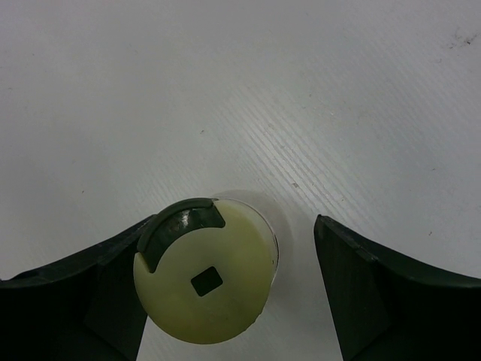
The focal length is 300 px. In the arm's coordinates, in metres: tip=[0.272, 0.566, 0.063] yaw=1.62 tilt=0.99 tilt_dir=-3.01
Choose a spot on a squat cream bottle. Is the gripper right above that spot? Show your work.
Squat cream bottle: pixel (204, 282)
Going straight down, the gripper lands at: (237, 220)
Offset right in the picture ≈ -0.002 m
Offset up in the picture ≈ -0.019 m
Picture right, in the arm's axes = (cos(yaw), sin(yaw)) = (cos(1.62), sin(1.62)) = (-0.049, 0.999)
Picture up, in the arm's axes = (-sin(yaw), cos(yaw)) = (-0.999, -0.049)
Move = offset right × picture right + offset up × picture up = -0.002 × (-0.049, 0.999) + (-0.019) × (-0.999, -0.049) = (0.019, -0.001) m
New position = tip + move = (0.272, 0.566) + (0.019, -0.001) = (0.291, 0.565) m
Distance to move = √(0.019² + (-0.001)²) = 0.019 m
Lined up (within 0.02 m)? 0.019 < 0.02, so yes
